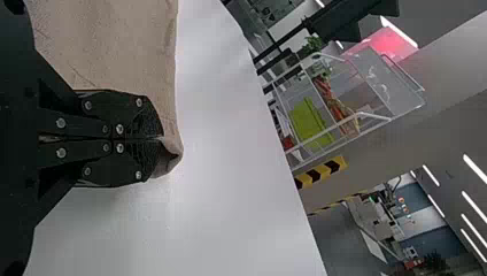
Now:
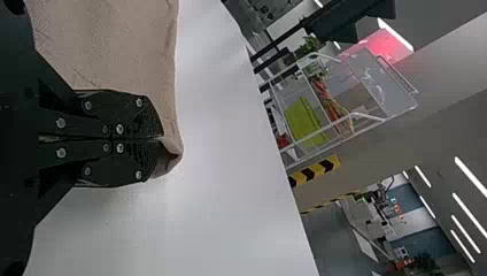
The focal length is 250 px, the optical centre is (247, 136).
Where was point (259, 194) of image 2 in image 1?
[265, 200]
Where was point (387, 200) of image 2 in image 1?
[394, 200]
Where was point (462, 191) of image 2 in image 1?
[471, 189]
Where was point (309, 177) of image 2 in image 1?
[315, 178]
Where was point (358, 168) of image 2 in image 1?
[365, 168]
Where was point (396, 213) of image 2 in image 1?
[404, 212]
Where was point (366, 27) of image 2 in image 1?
[370, 25]
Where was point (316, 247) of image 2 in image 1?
[323, 249]
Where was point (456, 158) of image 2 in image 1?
[465, 155]
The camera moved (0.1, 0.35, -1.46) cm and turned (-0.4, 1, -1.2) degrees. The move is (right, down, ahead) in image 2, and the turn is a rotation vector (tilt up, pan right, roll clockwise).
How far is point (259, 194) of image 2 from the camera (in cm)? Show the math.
Same point in image 1: (265, 200)
Lens distortion: small
With the camera's turn undone = (265, 200) rotated by (0.4, -1, 1.2) degrees = (259, 198)
Parallax in y = 198 - 194 = 4 px, too small to triangulate
Estimated depth: about 44.3 cm
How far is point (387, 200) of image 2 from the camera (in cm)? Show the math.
Same point in image 1: (394, 200)
Lens distortion: small
With the camera's turn undone = (394, 200) rotated by (0.4, -1, 1.2) degrees = (387, 200)
Parallax in x = 387 - 387 = 0 px, too small to triangulate
Estimated depth: about 1035.5 cm
